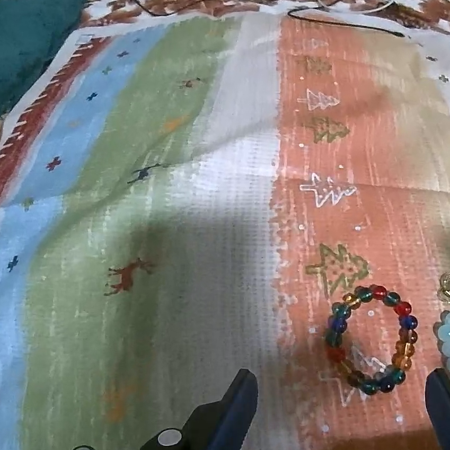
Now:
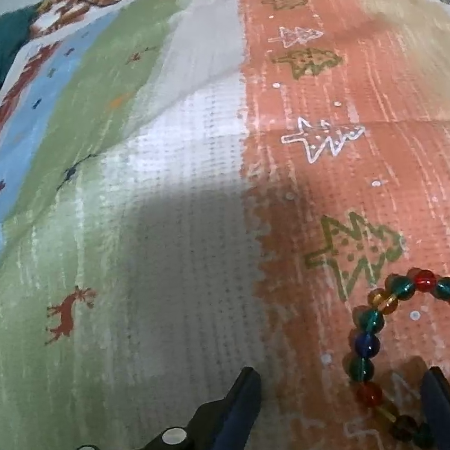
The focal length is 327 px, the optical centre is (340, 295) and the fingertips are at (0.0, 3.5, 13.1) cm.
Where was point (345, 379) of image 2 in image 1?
[323, 344]
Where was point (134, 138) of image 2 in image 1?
[197, 162]
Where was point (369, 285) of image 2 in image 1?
[344, 290]
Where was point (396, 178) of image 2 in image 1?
[371, 226]
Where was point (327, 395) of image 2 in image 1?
[310, 351]
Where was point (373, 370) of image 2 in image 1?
[341, 341]
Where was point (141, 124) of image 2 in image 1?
[200, 152]
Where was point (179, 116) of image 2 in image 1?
[230, 154]
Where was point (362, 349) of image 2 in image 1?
[335, 327]
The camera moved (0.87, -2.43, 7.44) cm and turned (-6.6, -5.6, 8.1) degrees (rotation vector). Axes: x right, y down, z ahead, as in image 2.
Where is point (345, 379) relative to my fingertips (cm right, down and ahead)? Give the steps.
Match in image 1: (323, 344)
Lens distortion: small
Corrected for the turn = (323, 344) rotated by (6.6, 5.6, -8.1) degrees = (359, 306)
Shift in y = 306 - 379 = -73 px
Pixels from centre = 306 - 295 = 11 px
Depth = (focal length · move down - pixels from centre · move ahead) / shift = (327 · (-2.43) - 11 · 7.44) / (-73) = (-794.61 - 81.84) / (-73) = -876.45 / (-73) = 12.0 cm
Right of the camera = (x - centre x) · depth / focal length = (345 - 340) · 12.0 / 327 = 0.2 cm
Down from the camera = (y - centre y) · depth / focal length = (379 - 295) · 12.0 / 327 = 3.1 cm
Offset = (right, down, depth) - fingertips = (0.2, 3.1, 12.0) - (0.0, 3.5, 13.1) = (0.2, -0.4, -1.1) cm
If I closed now, would that point be between the fingertips? yes
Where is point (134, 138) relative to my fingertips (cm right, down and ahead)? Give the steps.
Match in image 1: (197, 162)
Lens distortion: too large to triangulate
Depth ≈ 13.5 cm
Right of the camera ≈ -11.1 cm
Down from the camera ≈ -8.4 cm
Offset = (right, down, depth) - fingertips = (-11.1, -8.4, 13.5) - (0.0, 3.5, 13.1) = (-11.1, -11.9, 0.4) cm
If I closed now, would that point be between the fingertips? no
